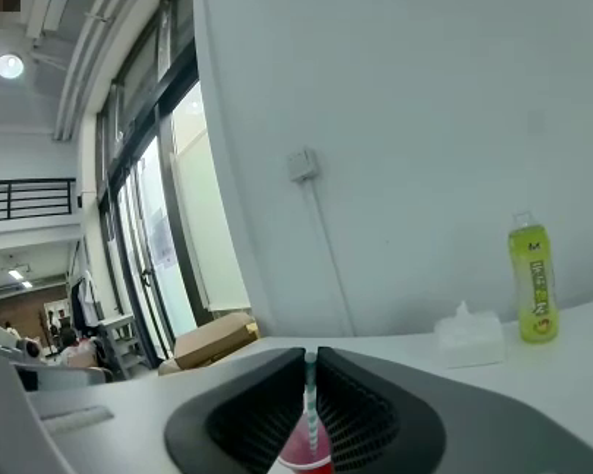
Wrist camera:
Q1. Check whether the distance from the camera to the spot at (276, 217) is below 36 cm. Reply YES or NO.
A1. NO

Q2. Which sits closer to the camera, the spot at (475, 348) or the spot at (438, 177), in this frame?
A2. the spot at (475, 348)

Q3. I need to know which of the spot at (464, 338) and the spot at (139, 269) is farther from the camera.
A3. the spot at (139, 269)

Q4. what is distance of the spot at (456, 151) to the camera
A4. 44.3 cm

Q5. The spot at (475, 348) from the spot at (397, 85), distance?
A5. 63.1 cm

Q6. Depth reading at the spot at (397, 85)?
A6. 49.6 cm

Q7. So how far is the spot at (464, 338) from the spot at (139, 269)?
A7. 278.3 cm

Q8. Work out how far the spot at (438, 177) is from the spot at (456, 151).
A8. 7.9 cm

